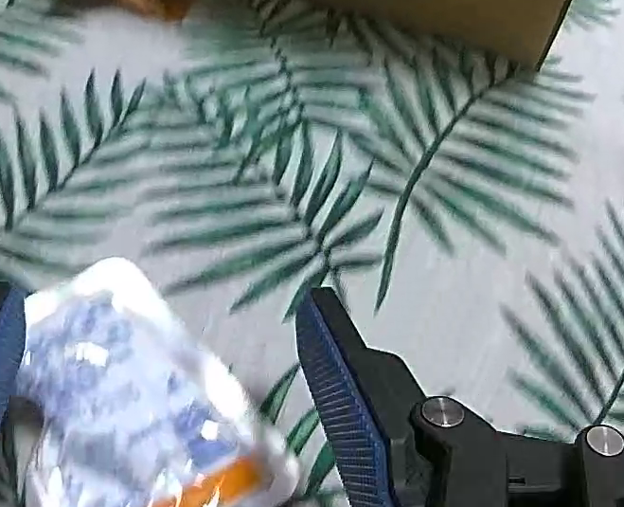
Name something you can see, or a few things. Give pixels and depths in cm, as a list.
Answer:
- white snack pouch [148, 431]: 13.3 cm

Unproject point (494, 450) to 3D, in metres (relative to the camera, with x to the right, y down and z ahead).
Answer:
(0.028, 0.029, 0.080)

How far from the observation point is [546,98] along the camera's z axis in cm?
22.5

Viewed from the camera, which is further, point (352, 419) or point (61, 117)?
point (61, 117)

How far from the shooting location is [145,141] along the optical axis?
190mm

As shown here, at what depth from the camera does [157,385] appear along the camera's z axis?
14.3 centimetres

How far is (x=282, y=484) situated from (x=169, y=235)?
0.269 feet

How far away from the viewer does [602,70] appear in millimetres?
240

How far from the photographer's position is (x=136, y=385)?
139mm

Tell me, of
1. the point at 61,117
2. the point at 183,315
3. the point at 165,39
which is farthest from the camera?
the point at 165,39

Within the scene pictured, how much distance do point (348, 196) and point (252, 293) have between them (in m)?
0.047

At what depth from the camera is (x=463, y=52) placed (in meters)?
0.231

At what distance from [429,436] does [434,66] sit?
17.2cm

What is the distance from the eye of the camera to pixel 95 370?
0.134 metres

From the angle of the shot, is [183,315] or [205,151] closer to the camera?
[183,315]

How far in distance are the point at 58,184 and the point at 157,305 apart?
0.183 feet

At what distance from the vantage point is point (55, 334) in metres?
0.141

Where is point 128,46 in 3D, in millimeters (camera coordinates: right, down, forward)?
(-71, -81, 211)
